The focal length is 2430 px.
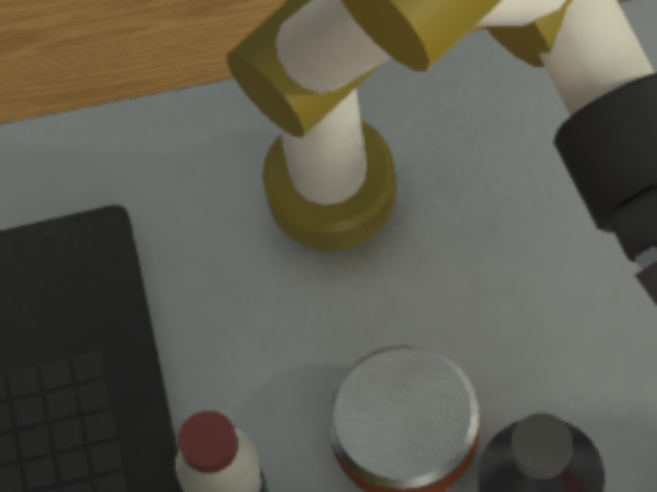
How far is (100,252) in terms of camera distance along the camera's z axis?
1.443 m

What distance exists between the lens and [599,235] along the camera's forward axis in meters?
1.437

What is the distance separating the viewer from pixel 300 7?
1.279 meters

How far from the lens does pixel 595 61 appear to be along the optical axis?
1.125 meters

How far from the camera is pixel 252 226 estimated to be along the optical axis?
1.456 metres

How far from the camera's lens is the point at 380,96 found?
4.866 feet

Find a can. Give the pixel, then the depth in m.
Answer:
[404, 423], 1.363 m

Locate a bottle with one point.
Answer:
[224, 482]
